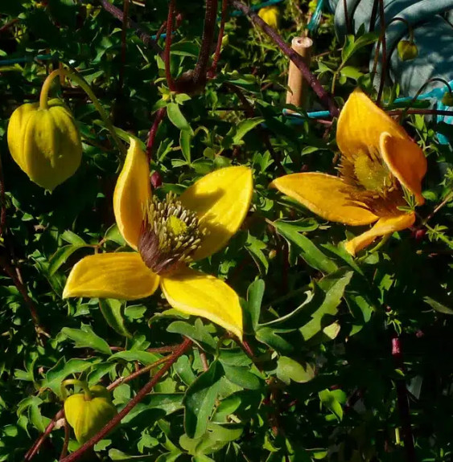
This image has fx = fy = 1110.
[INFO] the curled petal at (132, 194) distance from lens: 0.285 meters
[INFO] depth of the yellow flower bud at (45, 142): 0.278 meters
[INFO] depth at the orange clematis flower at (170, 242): 0.289 meters
